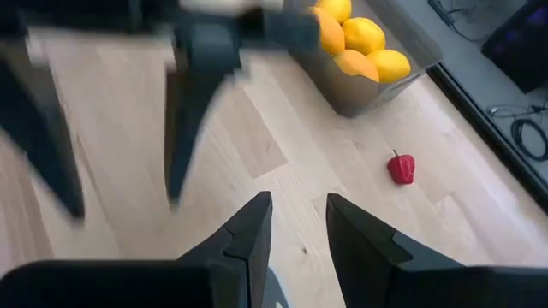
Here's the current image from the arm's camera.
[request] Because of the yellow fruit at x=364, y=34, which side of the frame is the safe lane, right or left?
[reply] left
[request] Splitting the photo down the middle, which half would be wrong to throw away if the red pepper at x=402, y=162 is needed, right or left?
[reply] right
